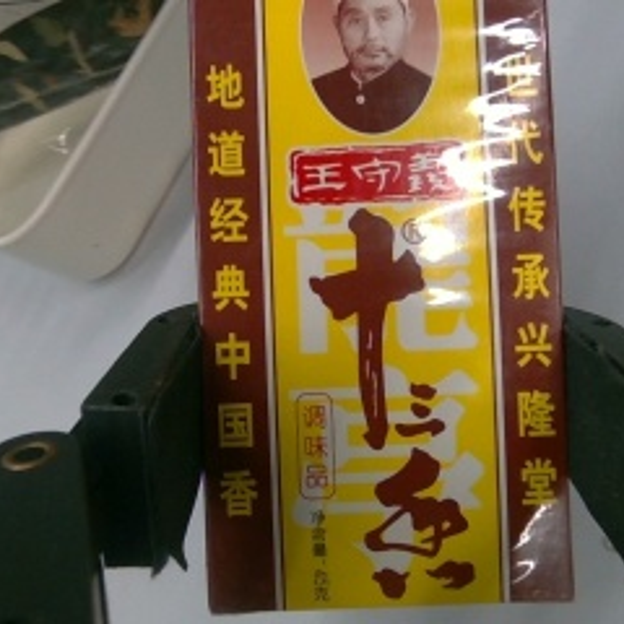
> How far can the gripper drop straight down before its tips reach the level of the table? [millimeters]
61 millimeters
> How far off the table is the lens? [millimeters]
164 millimeters
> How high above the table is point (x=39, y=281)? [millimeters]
0 millimeters
